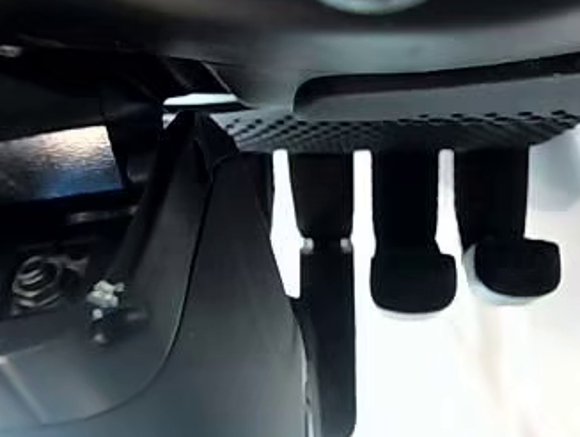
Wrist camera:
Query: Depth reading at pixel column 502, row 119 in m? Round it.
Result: Around 0.08 m
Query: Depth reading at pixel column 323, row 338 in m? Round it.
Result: Around 0.14 m
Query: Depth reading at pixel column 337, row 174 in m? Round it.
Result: Around 0.14 m
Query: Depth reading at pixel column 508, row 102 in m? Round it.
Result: Around 0.07 m
